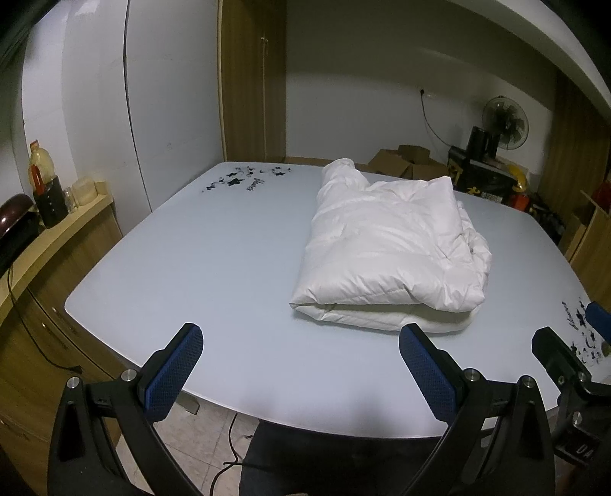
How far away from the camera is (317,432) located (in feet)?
0.637

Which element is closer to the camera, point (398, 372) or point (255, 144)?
point (398, 372)

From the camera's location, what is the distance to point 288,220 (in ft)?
1.649

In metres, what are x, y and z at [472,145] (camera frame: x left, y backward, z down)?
(-1.264, -1.248, -0.816)

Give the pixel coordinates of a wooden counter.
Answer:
(46,236)

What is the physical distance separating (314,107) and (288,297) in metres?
1.858

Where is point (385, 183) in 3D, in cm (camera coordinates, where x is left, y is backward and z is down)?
(-17.5, -45.2, -15.2)

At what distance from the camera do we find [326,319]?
0.295 meters

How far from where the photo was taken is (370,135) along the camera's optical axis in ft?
5.581

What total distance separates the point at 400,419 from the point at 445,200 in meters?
0.353

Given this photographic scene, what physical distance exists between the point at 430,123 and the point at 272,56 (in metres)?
1.337

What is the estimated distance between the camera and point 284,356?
0.260 metres

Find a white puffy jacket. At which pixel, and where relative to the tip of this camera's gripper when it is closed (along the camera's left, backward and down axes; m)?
(390, 251), offset (-0.115, -0.161, -0.040)

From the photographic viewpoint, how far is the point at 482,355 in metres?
0.241

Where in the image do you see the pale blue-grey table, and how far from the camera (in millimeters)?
(214, 266), 380 millimeters

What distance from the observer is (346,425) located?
0.646 ft

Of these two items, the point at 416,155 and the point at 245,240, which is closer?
the point at 245,240

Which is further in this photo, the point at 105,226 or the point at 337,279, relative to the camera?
the point at 105,226

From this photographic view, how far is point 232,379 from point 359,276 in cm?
19.3

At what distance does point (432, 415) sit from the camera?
19.3 cm
